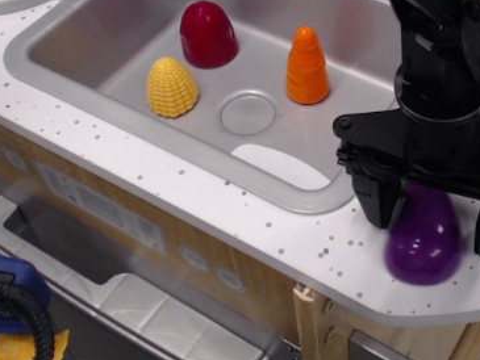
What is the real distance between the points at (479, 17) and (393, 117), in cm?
11.1
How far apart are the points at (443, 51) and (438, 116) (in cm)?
3.4
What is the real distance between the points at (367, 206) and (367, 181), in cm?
2.3
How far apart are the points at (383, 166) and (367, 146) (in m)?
0.017
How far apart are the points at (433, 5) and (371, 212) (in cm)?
16.4
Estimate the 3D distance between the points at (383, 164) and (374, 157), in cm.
0.6
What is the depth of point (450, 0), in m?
0.268
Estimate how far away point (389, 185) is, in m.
0.404
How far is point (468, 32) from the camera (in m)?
0.277
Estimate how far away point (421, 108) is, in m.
0.321
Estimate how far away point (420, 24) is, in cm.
30.5
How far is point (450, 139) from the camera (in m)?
0.338
